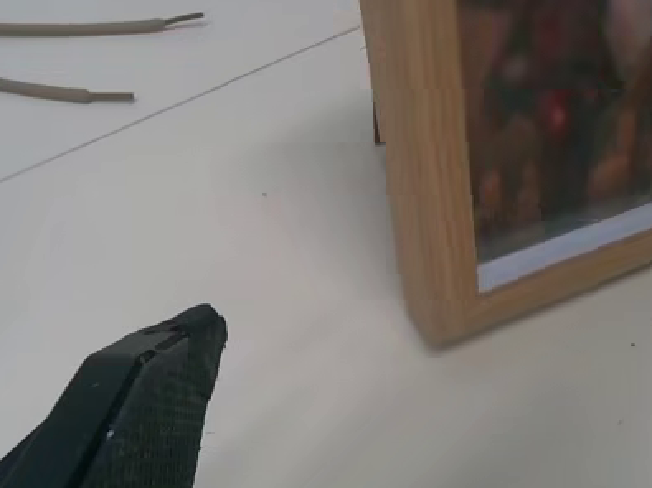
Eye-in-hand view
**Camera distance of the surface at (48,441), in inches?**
2.6

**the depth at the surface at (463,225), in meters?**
0.180

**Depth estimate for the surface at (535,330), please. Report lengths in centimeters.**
20.1

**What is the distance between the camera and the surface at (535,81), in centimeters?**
17.8

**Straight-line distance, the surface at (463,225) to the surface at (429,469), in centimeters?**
6.8

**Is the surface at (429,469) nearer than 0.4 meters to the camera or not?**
yep

